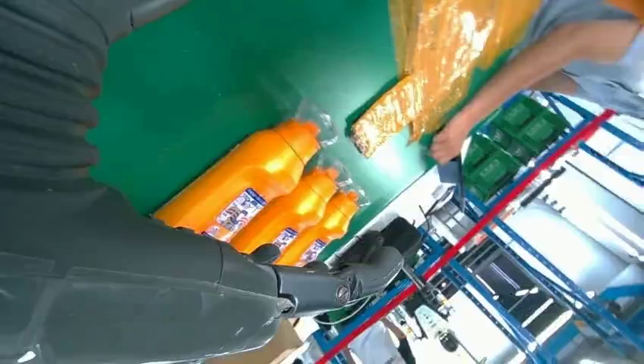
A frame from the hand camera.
Query: Please give distance of pixel x=286, y=33 from pixel x=386, y=126. In mm, please.
Result: Approx. 270 millimetres
Query: camera to pixel x=137, y=64 distance pls
In mm, please.
Result: Approx. 244 millimetres
Query: Taking 700 millimetres as the threshold, is pixel x=494, y=16 beyond it from the camera? True or false?
Result: False
Query: How far back from the lens is pixel x=286, y=33 in mm?
Result: Approx. 298 millimetres
Query: For pixel x=386, y=126 and pixel x=461, y=93, whose distance to the camera is larger?
Result: Pixel x=461, y=93
Query: Which would the camera see as farther away: pixel x=105, y=130 or pixel x=223, y=107?
Result: Pixel x=223, y=107
